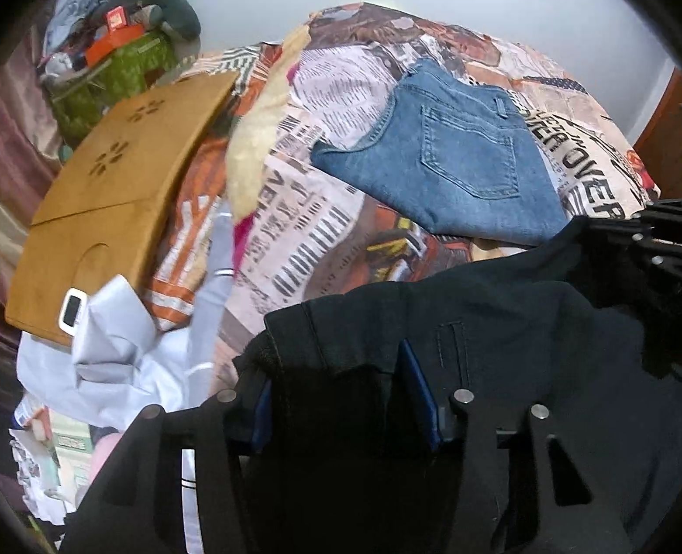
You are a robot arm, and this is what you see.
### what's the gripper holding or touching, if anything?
It is touching a piece of black fabric that looks like a garment.

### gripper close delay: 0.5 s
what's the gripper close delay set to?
The gripper close delay is 0.5 s.

### Tell me how far into the scene the black fabric pants at <518, 327> sits, measured from the camera. No need to be exact.
about 12 centimetres

### How far away does the spot at <124, 276> sit from the point where this was shot? No need to be exact.
about 18 centimetres

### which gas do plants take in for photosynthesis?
Carbon dioxide

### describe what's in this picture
Black gripper fingers are at a dark garment on a cluttered surface with a newspaper-print cloth, folded blue jeans, a wooden panel and some white fabric.

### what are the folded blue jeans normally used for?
They are worn as clothing on the legs.

